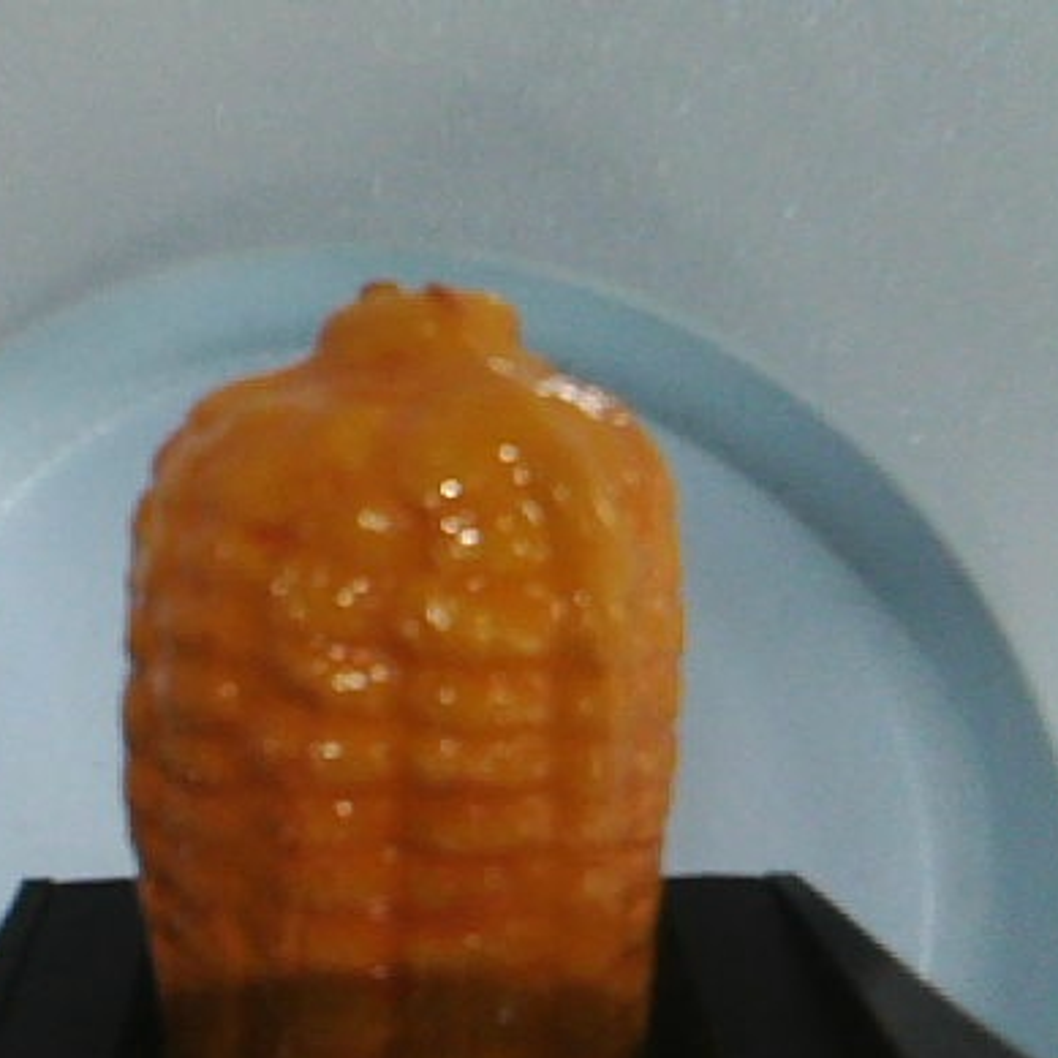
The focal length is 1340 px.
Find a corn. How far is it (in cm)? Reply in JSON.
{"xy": [406, 572], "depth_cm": 8.7}
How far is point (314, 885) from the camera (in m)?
0.090
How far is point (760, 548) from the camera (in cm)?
18.2
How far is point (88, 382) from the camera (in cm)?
19.5
